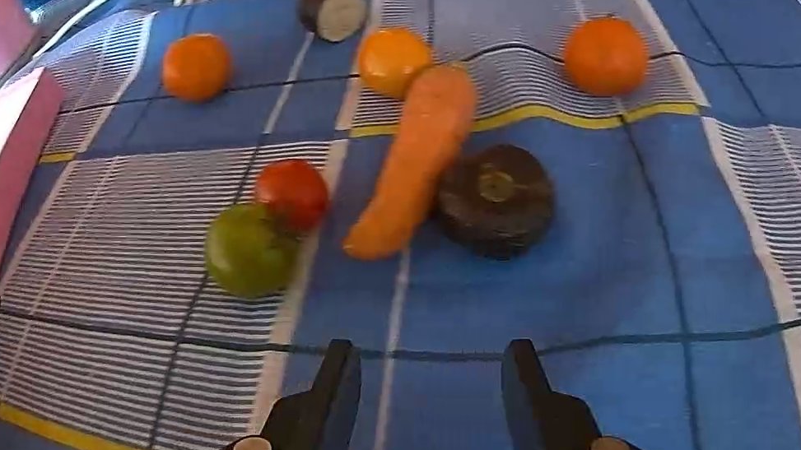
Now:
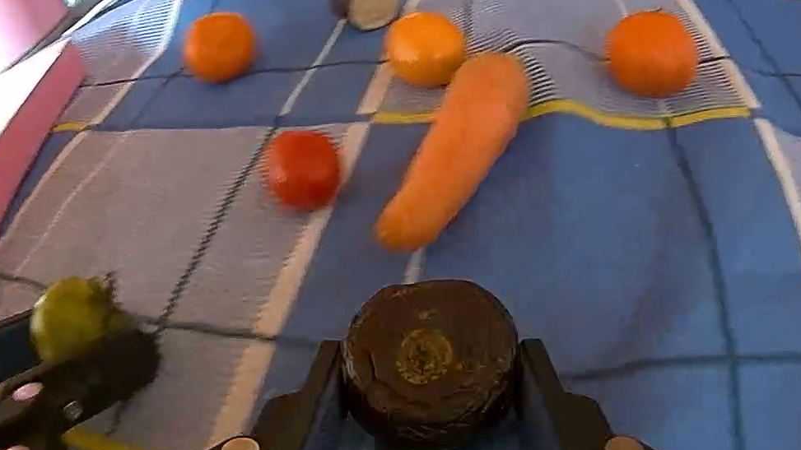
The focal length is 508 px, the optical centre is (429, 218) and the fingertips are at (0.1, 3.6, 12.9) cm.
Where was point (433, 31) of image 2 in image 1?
[402, 48]
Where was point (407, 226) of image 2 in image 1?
[378, 235]
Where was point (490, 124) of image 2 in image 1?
[444, 135]
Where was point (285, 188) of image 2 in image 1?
[277, 207]
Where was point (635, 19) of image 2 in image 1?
[589, 25]
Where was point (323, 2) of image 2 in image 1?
[291, 14]
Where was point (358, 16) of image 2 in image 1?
[326, 29]
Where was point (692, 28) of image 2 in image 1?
[645, 23]
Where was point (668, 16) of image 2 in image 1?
[619, 20]
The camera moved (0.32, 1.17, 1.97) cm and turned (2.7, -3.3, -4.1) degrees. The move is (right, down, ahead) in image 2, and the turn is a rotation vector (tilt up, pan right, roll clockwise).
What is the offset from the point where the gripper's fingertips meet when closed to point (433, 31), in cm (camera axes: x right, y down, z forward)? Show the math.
Same point in image 1: (402, 48)
Lens distortion: small
Without the rotation = (402, 48) rotated by (-2.7, 3.3, 4.1) degrees = (443, 74)
Disparity in y = 74 - 31 = 43 px
Pixels from centre = 74 - 218 = -144 px
Depth = (focal length × move down - pixels from centre × move ahead) / disparity = (508 × 1.17 - (-144) × 1.97) / 43 = (594.36 - (-283.68)) / 43 = 878.04 / 43 = 20.4 cm
Right of the camera ≈ 0.2 cm
Down from the camera ≈ -7.9 cm
Offset = (right, down, depth) - fingertips = (0.2, -7.9, 20.4) - (0.1, 3.6, 12.9) = (0.1, -11.5, 7.5) cm
Would the fingertips close on that exact spot? no
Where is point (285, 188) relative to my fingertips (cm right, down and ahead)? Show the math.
Same point in image 1: (277, 207)
Lens distortion: small
Without the rotation = (277, 207) rotated by (-2.7, 3.3, 4.1) degrees = (309, 221)
Disparity in y = 221 - 188 = 33 px
Pixels from centre = 221 - 218 = 3 px
Depth = (focal length × move down - pixels from centre × move ahead) / disparity = (508 × 1.17 - 3 × 1.97) / 33 = (594.36 - 5.91) / 33 = 588.45 / 33 = 17.8 cm
Right of the camera ≈ -5.2 cm
Down from the camera ≈ -1.1 cm
Offset = (right, down, depth) - fingertips = (-5.2, -1.1, 17.8) - (0.1, 3.6, 12.9) = (-5.3, -4.7, 4.9) cm
Would the fingertips close on that exact spot? no
